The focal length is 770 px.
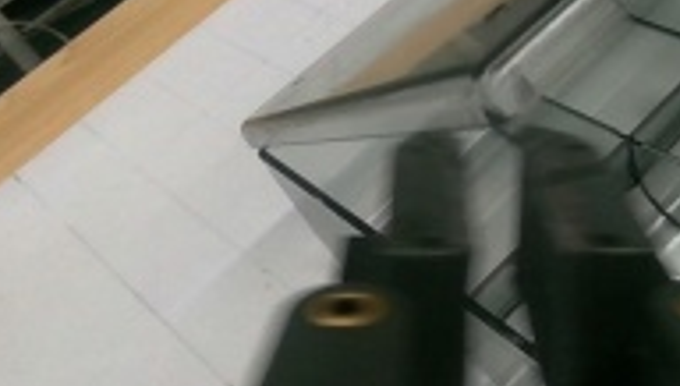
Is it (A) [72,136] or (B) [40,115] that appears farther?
(B) [40,115]

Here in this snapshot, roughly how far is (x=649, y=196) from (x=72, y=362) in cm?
17.0

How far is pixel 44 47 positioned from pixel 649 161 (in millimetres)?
1560

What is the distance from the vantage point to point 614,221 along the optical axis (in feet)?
0.288

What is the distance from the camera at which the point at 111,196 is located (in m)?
0.279

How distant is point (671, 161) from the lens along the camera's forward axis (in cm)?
19.3

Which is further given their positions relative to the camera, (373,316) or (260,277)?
(260,277)

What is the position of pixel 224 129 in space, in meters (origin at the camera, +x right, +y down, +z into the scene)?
(-0.039, -0.022, 0.280)

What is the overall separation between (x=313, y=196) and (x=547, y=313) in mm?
96

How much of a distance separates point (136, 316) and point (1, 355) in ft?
0.150

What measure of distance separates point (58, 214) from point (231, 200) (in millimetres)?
70

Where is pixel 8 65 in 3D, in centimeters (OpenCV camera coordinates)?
(-63.1, -24.3, 160.9)

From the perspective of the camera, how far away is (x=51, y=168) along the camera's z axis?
0.996 ft

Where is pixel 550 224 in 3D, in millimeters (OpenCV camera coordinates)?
(25, 4, 87)

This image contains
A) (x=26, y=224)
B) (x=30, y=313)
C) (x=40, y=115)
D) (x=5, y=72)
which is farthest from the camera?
(x=5, y=72)

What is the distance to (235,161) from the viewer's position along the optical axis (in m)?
0.266

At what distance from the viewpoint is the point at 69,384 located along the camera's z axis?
228 millimetres

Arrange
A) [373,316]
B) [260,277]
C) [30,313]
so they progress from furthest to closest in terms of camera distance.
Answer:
[30,313]
[260,277]
[373,316]

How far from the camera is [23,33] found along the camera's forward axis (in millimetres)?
1547

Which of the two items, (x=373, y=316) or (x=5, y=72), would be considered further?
(x=5, y=72)

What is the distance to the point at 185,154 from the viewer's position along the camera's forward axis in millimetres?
280

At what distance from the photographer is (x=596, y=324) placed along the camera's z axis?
0.081 metres

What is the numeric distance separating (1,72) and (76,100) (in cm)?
139.2
